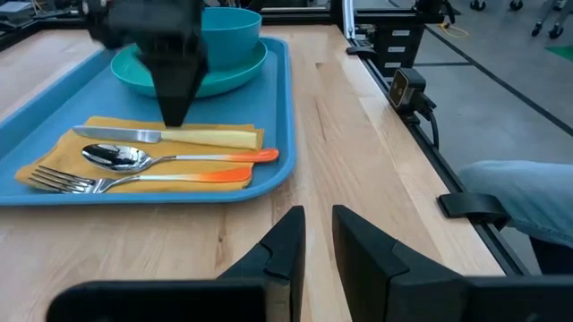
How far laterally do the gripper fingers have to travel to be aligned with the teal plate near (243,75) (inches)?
Close to 3.1 inches left.
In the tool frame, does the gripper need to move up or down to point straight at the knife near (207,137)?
To aim directly at the knife near (207,137), the end effector must shift, in its own frame, down.
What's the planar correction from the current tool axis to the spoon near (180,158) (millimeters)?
To center the spoon near (180,158) on the tool axis, the gripper moves 130 millimeters left and 48 millimeters down.
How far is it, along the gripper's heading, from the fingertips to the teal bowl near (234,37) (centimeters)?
Roughly 38.3 centimeters ahead of the tips.
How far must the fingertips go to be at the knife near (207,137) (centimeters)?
Close to 25.6 centimeters.
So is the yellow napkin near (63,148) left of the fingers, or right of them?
Left, as far as I can tell.
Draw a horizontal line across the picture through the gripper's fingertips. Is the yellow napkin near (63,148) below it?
No.
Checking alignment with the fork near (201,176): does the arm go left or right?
Left, that's it.
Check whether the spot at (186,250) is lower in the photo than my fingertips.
Yes.
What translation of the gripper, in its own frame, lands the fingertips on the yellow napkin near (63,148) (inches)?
It's 10.2 inches left, 1.4 inches down and 8.0 inches forward in the gripper's frame.
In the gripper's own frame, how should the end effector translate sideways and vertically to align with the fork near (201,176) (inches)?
The sideways and vertical offset from the gripper's axis to the fork near (201,176) is 3.9 inches left and 2.2 inches down.
